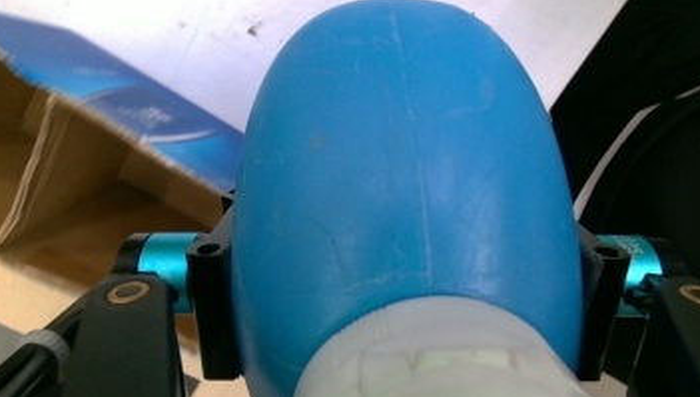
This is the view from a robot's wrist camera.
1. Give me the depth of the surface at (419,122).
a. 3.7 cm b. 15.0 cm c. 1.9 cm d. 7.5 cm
d
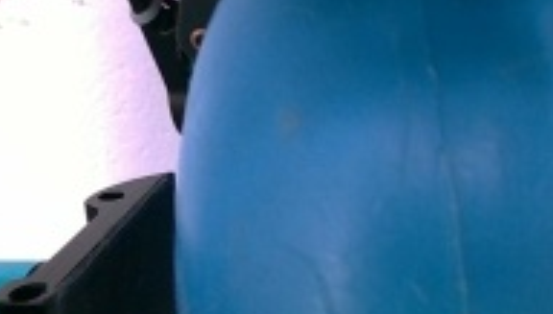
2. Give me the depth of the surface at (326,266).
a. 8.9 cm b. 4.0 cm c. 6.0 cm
c
